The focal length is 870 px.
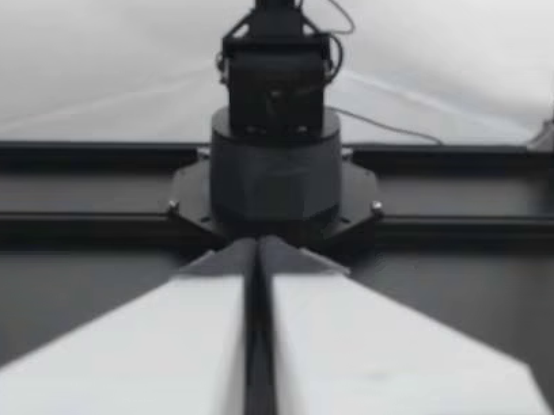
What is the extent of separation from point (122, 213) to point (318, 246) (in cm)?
18.9

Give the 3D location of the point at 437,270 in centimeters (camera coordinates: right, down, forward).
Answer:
(13.7, 5.4, 74.1)

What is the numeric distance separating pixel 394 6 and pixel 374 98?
0.395 feet

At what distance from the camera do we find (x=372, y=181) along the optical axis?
0.843m

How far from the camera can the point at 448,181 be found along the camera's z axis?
0.903m

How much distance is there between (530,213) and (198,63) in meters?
0.483

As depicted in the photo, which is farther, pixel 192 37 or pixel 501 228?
pixel 192 37

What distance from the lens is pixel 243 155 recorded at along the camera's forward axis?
2.422 feet

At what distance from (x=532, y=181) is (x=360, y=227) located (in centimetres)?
23.6

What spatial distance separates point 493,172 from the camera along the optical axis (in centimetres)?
92.1

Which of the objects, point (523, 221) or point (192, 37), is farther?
point (192, 37)

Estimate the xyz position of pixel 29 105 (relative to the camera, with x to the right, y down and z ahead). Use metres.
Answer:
(-0.301, -0.125, 1.052)

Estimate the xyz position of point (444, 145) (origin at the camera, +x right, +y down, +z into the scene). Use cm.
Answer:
(18.2, -6.7, 94.3)

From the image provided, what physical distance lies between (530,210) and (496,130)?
0.705 feet

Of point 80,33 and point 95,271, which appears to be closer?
point 95,271

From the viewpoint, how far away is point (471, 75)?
105.2 centimetres

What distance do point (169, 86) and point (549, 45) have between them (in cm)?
46.3

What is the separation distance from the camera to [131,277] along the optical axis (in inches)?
28.71

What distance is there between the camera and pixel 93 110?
1.072 metres

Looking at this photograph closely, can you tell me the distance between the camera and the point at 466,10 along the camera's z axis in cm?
101.9

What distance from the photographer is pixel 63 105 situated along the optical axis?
1067 millimetres
